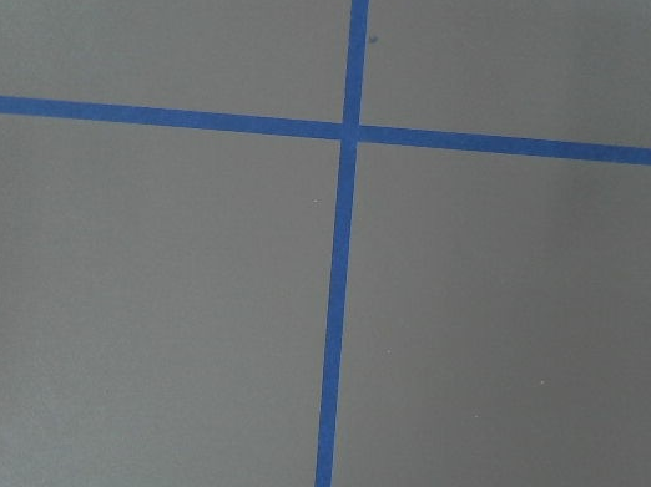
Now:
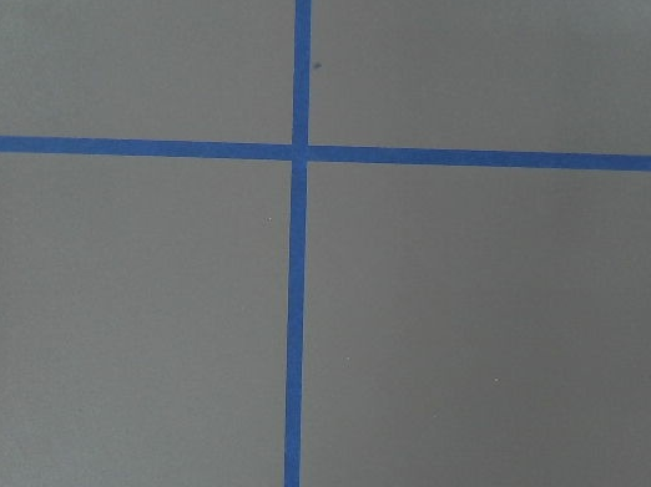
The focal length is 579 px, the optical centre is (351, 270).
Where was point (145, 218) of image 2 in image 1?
[183, 194]
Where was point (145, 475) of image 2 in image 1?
[172, 460]
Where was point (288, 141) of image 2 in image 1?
[338, 119]
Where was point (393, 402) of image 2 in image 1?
[433, 400]
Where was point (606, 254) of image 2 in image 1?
out of view
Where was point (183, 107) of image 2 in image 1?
[229, 78]
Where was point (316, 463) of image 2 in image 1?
[349, 458]
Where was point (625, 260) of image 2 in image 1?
out of view
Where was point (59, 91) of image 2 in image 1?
[98, 54]
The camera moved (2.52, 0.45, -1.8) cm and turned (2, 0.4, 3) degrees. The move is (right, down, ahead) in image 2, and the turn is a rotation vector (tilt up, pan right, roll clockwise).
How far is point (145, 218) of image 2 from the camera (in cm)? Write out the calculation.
Match in image 1: (183, 194)
Lens distortion: small
Corrected for the turn = (183, 194) rotated by (-2, -0.4, -3) degrees = (176, 223)
Shift in x = 176 - 145 = 31 px
Pixels from centre = 176 - 351 = -175 px
Depth = (focal length * move right - pixels from centre * move ahead) / shift = (579 * 2.52 - (-175) * (-1.8)) / 31 = (1459.08 - 315) / 31 = 1144.08 / 31 = 36.9 cm
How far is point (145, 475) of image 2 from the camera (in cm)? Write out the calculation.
Match in image 1: (172, 460)
Lens distortion: small
Corrected for the turn = (172, 460) rotated by (-2, -0.4, -3) degrees = (176, 492)
Shift in x = 176 - 145 = 31 px
Pixels from centre = 176 - 351 = -175 px
Depth = (focal length * move right - pixels from centre * move ahead) / shift = (579 * 2.52 - (-175) * (-1.8)) / 31 = (1459.08 - 315) / 31 = 1144.08 / 31 = 36.9 cm
